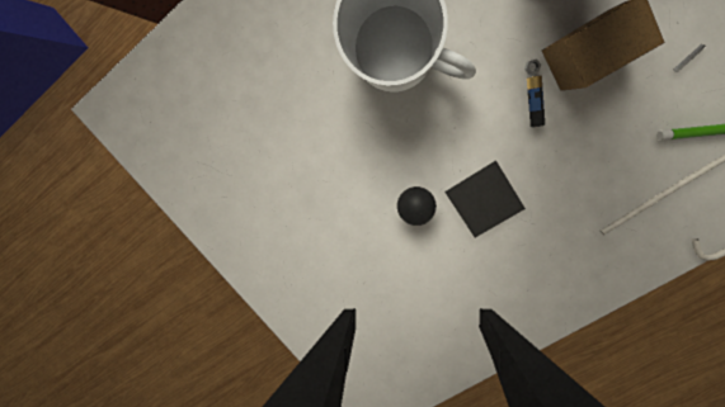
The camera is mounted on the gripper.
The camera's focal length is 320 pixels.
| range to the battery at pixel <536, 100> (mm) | 322 |
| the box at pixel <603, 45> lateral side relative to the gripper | right |
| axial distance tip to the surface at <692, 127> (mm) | 194 |
